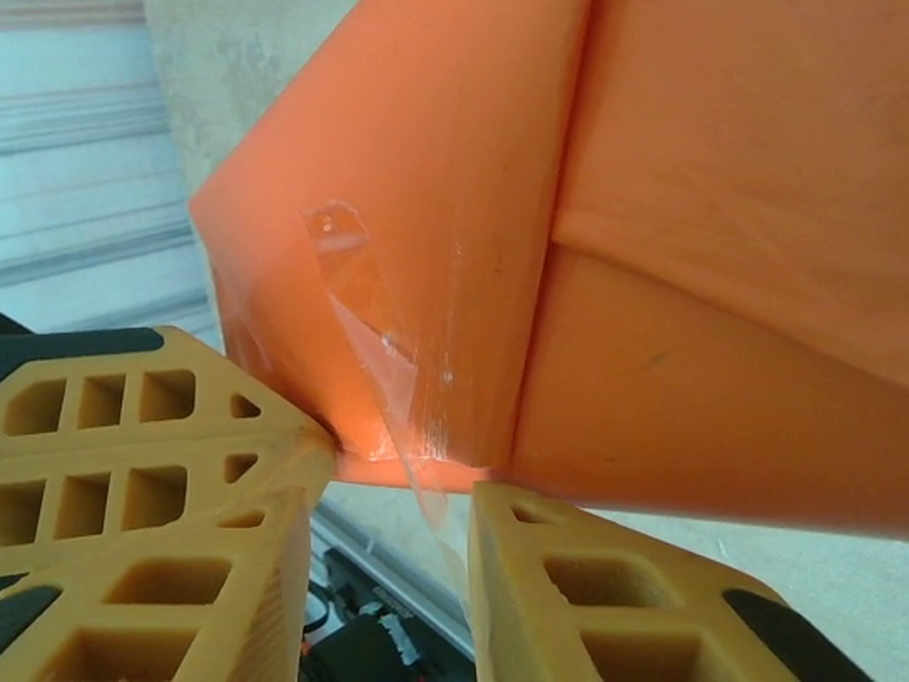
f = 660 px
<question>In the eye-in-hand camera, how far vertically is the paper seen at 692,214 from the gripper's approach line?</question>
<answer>Up: 5.4 centimeters</answer>
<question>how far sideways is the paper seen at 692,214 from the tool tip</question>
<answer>Right: 2.4 centimeters</answer>
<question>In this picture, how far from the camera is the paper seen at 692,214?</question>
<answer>About 5.2 centimeters</answer>
